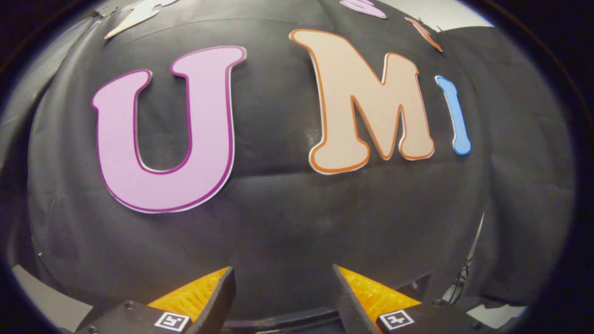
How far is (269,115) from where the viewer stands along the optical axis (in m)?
0.30

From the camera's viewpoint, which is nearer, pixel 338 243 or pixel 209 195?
pixel 209 195

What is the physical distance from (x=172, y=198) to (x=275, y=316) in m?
0.33

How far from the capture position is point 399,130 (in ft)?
1.18

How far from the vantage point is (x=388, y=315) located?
5.7cm

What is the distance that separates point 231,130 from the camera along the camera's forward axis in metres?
0.28

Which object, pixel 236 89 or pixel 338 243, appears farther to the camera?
pixel 338 243

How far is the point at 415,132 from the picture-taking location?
1.228 feet

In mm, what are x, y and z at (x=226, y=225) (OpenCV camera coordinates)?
(-109, 102, 282)

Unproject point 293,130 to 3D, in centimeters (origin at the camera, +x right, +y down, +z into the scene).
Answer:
(-0.6, -6.6, 30.8)

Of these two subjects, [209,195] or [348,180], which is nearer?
[209,195]

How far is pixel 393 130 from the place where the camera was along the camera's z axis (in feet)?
1.16

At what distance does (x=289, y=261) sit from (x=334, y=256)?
8.5cm

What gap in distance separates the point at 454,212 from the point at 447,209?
55 millimetres

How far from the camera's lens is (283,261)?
30.1cm

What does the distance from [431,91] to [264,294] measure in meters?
0.67

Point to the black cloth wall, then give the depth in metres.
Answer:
[283,233], 0.302 metres

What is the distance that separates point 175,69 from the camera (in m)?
0.26
